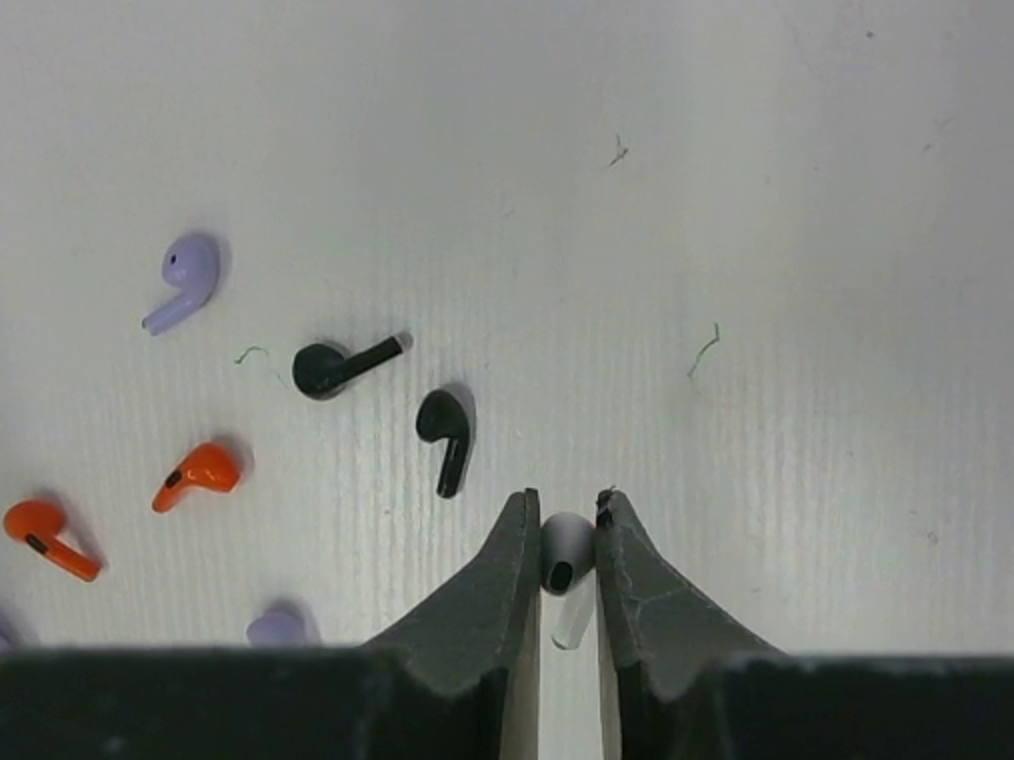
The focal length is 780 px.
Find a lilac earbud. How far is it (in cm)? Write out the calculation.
Position in the image: (189, 267)
Edge pixels: (171, 326), (202, 235)
Size in the image = sqrt((202 - 171)^2 + (326 - 235)^2) = 96 px
True size ≈ 2.9 cm
Depth = focal length * true size / size in the image = 780 * 2.9 / 96 = 23.6 cm
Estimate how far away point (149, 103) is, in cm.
22.5
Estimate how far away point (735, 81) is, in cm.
20.7
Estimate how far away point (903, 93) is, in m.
0.20
